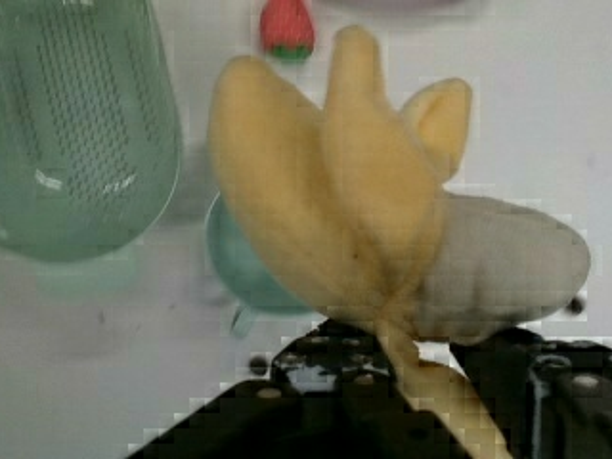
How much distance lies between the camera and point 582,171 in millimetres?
515

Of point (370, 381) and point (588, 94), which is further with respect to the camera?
point (588, 94)

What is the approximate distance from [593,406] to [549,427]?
1.8 centimetres

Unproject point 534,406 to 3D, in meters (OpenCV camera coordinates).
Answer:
(0.048, 0.037, 0.125)

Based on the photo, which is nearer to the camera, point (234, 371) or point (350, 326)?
point (350, 326)

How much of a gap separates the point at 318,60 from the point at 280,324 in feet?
0.771

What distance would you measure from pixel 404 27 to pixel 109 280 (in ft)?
1.118

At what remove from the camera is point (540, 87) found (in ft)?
1.713

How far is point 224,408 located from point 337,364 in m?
0.027

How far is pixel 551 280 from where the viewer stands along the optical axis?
138 millimetres

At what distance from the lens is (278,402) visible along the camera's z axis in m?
0.105

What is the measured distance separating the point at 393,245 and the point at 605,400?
53 mm

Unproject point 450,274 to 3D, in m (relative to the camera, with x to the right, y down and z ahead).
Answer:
(0.034, 0.011, 0.139)

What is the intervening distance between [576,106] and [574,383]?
1.530 feet

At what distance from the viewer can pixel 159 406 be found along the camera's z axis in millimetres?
493

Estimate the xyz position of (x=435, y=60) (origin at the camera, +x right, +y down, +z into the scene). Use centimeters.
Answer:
(11.5, -15.1, 52.6)

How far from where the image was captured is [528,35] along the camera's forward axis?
0.526m

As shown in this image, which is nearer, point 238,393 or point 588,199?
point 238,393

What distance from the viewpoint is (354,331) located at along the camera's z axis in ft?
0.459

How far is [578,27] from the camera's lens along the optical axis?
525 millimetres

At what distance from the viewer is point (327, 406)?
0.107m
